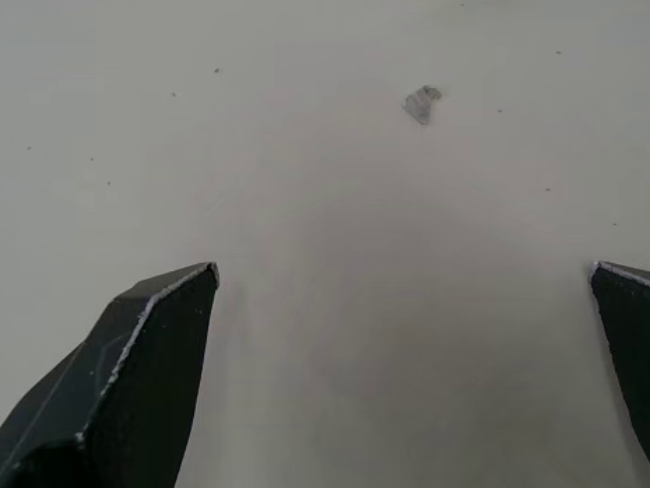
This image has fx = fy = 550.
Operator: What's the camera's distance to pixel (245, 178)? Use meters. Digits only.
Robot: 0.132
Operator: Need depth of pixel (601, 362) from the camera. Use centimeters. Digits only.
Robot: 9.1
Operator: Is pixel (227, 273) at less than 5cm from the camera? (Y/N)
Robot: N
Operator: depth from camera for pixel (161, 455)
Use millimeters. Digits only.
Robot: 75
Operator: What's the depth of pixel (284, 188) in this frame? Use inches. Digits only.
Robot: 5.0
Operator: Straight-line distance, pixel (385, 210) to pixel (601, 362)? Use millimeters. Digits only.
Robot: 51
